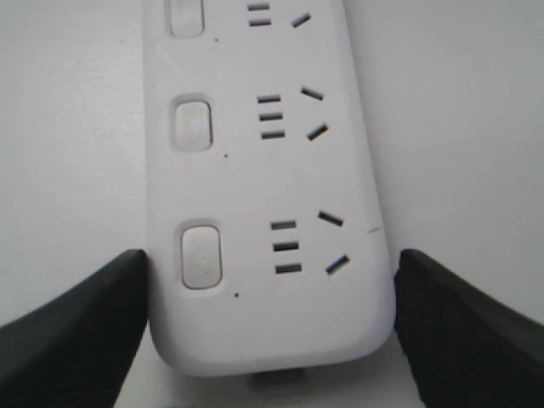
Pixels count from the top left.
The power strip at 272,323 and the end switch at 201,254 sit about 2.6 centimetres from each other.
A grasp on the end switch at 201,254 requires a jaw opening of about 1.1 centimetres.
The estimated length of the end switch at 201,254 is 1.7 centimetres.
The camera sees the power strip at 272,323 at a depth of 11.0 centimetres.
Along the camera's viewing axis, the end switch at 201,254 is 11.4 centimetres out.
